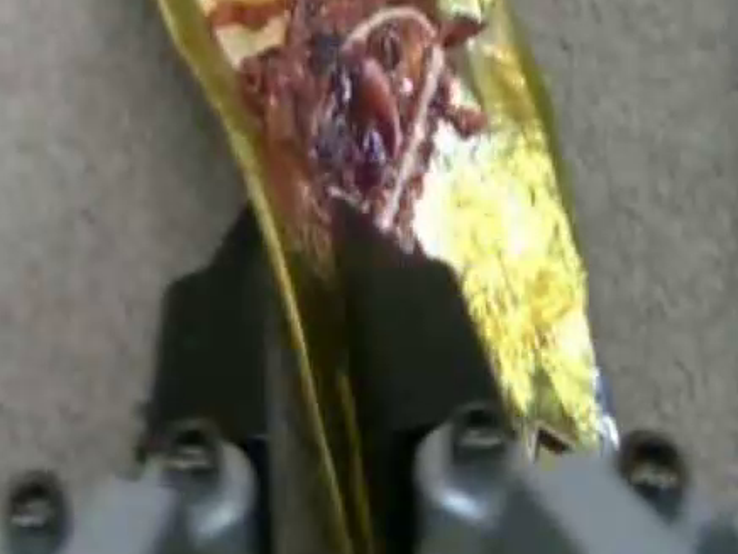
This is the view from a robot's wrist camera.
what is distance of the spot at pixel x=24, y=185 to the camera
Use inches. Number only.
5.0
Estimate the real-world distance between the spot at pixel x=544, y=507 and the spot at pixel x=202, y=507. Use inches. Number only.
1.3
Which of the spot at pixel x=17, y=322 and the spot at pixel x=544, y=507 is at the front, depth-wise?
spot at pixel x=544, y=507
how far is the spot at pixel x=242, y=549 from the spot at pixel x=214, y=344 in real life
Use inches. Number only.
0.9
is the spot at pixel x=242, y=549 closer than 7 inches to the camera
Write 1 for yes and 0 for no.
1
